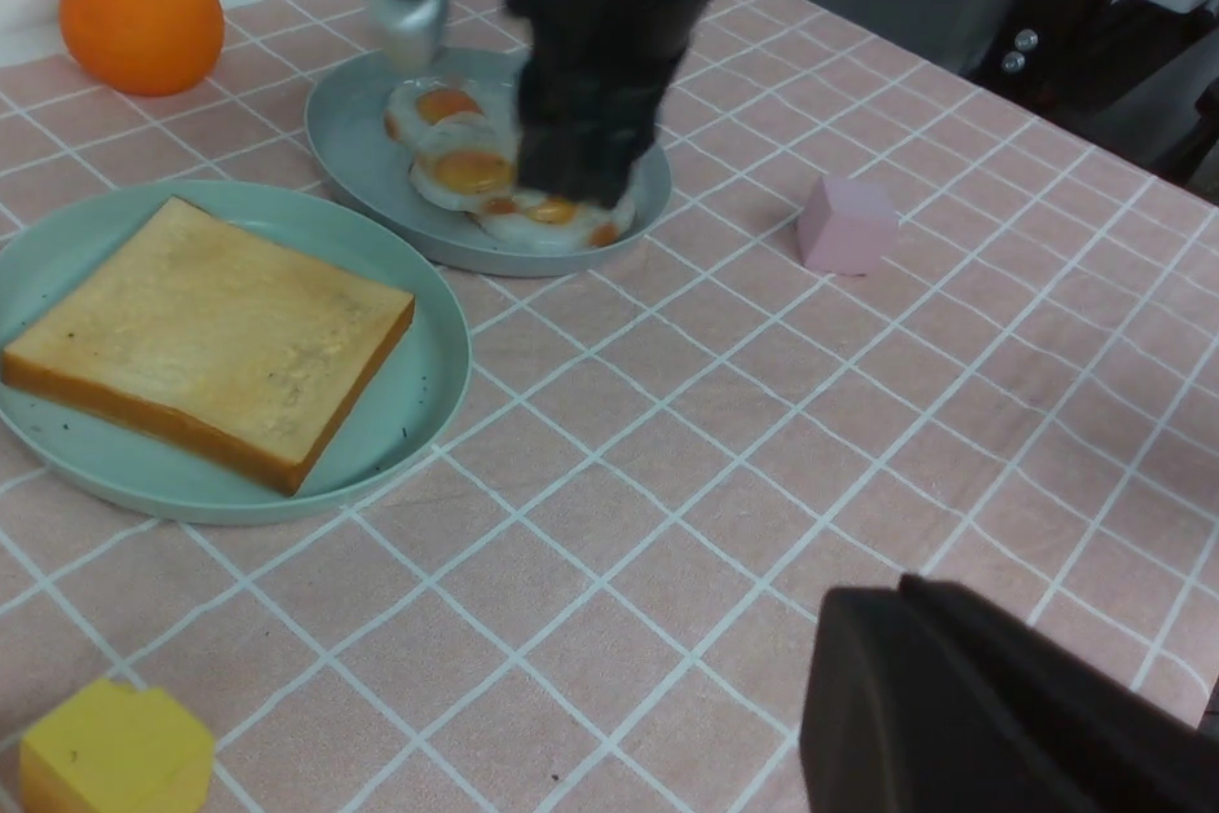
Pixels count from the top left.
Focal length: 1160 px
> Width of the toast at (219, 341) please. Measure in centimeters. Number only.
11.5
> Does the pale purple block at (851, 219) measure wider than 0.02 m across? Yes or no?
Yes.
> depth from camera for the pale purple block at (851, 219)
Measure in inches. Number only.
22.3
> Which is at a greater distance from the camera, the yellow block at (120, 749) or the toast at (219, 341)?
toast
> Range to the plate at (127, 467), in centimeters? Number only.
40.3
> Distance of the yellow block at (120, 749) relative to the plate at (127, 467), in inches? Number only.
5.0
